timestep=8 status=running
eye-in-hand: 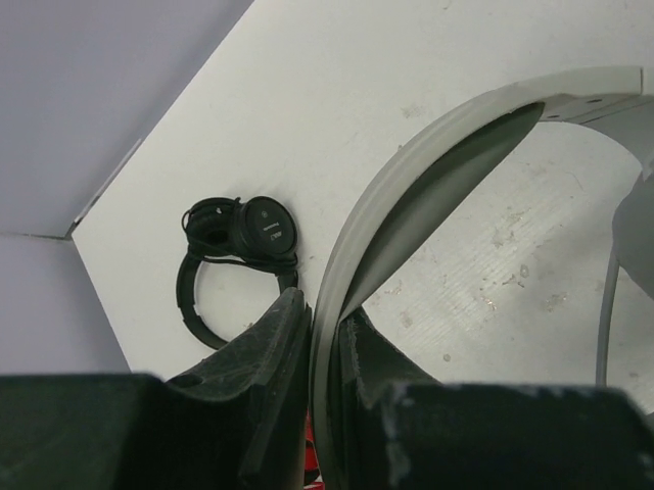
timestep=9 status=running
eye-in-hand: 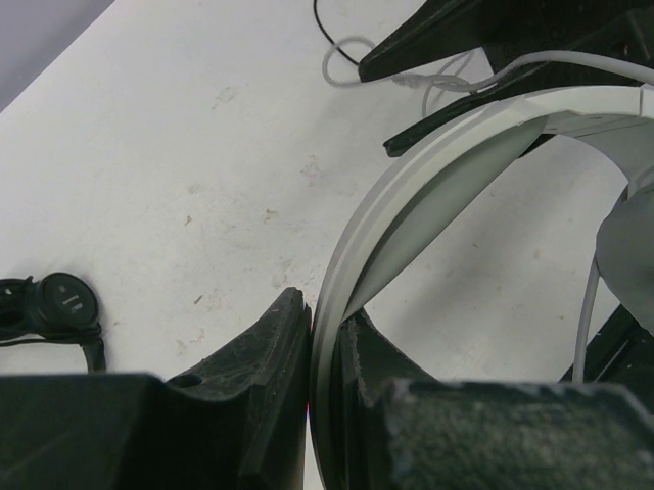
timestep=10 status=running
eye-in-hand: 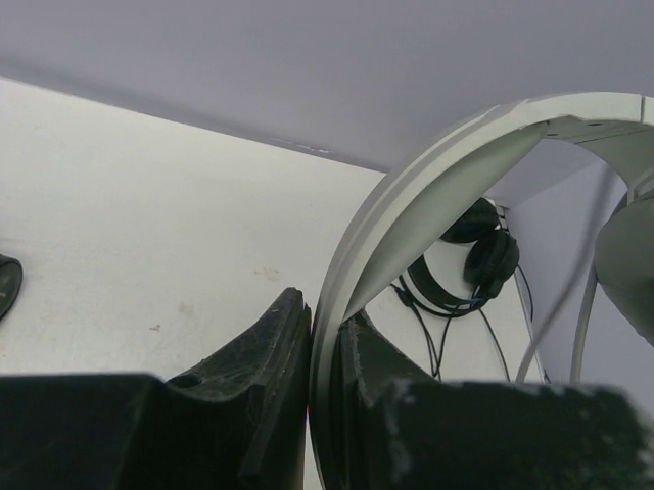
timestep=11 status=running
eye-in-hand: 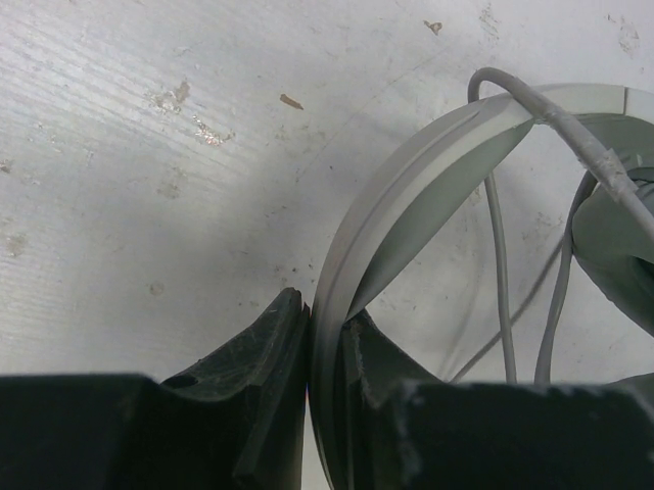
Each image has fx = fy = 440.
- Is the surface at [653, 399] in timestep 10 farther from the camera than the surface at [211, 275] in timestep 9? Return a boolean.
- true
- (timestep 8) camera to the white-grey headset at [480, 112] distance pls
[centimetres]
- about 11.8 cm
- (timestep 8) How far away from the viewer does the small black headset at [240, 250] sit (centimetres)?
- about 43.2 cm
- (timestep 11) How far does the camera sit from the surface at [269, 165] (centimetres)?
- about 21.9 cm
